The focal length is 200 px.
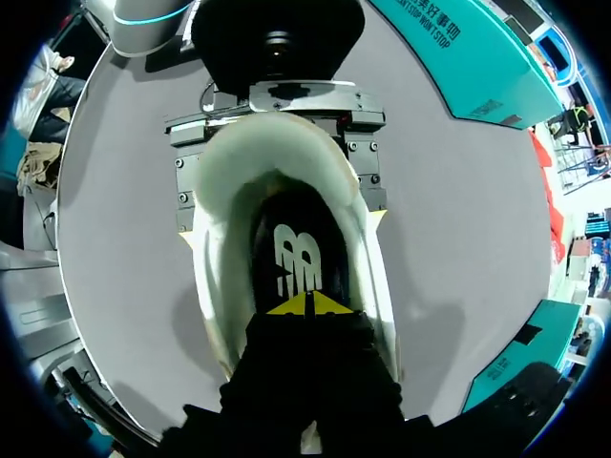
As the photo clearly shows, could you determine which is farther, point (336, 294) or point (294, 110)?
point (336, 294)

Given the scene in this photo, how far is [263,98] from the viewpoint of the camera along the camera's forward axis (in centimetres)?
8.9

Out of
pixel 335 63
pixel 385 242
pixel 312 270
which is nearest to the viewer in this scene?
pixel 335 63

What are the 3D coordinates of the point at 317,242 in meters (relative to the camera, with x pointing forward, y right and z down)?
(0.117, 0.006, 0.013)

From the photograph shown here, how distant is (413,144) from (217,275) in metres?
0.20

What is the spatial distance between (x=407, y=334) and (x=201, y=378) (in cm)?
21.4

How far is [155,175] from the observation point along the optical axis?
151mm

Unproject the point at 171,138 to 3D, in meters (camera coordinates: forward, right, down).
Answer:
(0.091, -0.079, -0.047)

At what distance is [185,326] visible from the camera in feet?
0.47

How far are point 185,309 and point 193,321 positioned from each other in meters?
0.01

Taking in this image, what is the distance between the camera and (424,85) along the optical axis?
0.604 ft

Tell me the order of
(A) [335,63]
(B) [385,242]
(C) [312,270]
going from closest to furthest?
(A) [335,63]
(C) [312,270]
(B) [385,242]

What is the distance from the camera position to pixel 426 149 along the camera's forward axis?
0.17 metres

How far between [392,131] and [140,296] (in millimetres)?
301

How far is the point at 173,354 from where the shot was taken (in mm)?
138

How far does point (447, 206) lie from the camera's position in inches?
6.78

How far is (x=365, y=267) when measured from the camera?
0.246ft

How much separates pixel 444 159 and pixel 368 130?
0.13 metres

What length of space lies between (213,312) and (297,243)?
6.0 cm

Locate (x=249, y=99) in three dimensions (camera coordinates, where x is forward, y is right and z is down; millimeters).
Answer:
(89, -30, -63)

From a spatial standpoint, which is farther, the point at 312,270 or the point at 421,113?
the point at 421,113

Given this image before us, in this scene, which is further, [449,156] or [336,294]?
[449,156]

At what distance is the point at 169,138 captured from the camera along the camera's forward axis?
15.4 cm
